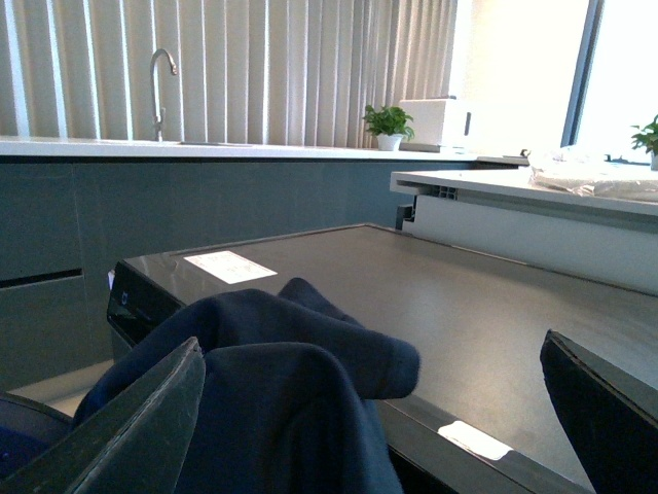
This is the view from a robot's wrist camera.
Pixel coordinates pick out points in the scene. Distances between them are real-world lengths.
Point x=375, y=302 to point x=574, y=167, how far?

20.1 inches

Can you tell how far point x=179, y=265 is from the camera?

22.5 inches

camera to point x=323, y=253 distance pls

27.6 inches

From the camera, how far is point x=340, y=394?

7.2 inches

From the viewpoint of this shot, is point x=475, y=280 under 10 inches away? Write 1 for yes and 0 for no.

0

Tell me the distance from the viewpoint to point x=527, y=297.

22.3 inches

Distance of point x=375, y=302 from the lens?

19.8 inches

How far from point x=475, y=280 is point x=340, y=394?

19.3 inches

